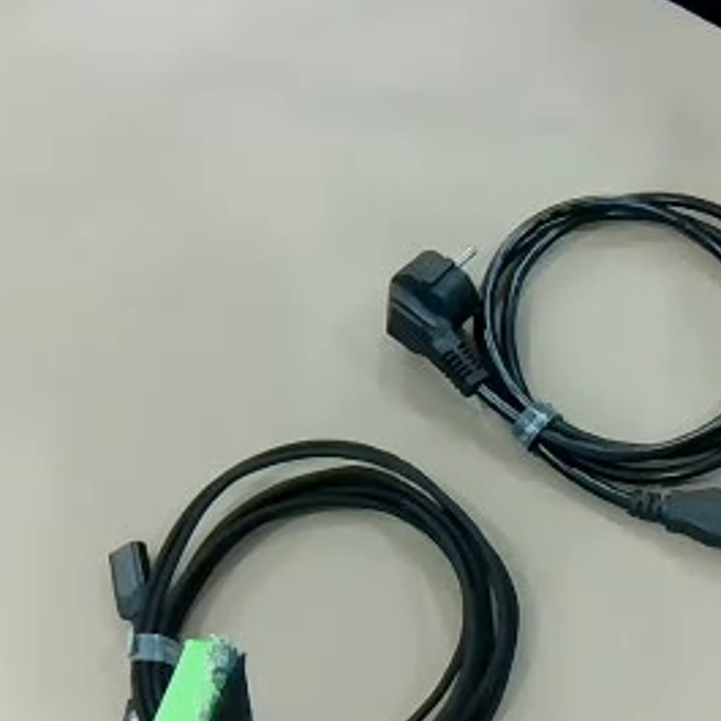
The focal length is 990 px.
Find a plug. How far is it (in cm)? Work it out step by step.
Location: (436, 300)
Opposite edges: (387, 328), (468, 322)
Size in the image = √((468 - 387)² + (328 - 322)²) = 81 px
Real size ≈ 3.6 cm
Depth = focal length × real size / size in the image = 990 × 3.6 / 81 = 44.0 cm
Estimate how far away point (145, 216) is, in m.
0.49
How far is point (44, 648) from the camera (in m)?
0.39
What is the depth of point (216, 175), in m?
0.51
